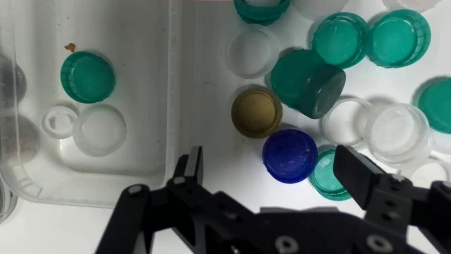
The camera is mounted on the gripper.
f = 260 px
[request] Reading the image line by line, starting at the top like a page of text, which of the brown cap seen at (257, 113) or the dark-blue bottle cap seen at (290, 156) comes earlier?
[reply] The brown cap
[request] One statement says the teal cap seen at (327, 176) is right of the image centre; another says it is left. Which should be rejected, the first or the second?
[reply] The second
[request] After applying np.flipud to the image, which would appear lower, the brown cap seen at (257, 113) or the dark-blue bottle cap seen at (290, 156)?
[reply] The brown cap
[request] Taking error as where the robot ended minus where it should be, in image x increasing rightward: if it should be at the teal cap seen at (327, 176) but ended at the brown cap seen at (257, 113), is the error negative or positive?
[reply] Negative
